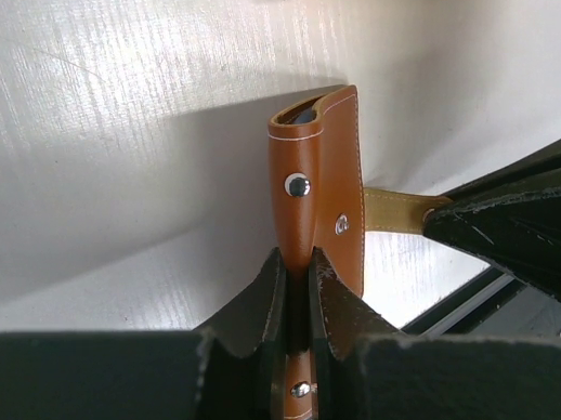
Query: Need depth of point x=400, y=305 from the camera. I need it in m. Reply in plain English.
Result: In camera coordinates, point x=400, y=305 has a depth of 0.232 metres.
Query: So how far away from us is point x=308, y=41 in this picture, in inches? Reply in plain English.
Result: Point x=308, y=41 has a depth from the camera of 6.2 inches.
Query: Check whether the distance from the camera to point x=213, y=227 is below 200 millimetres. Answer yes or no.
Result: yes
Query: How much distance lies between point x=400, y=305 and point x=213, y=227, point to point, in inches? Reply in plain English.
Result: The 3D distance between point x=400, y=305 and point x=213, y=227 comes to 4.9 inches.
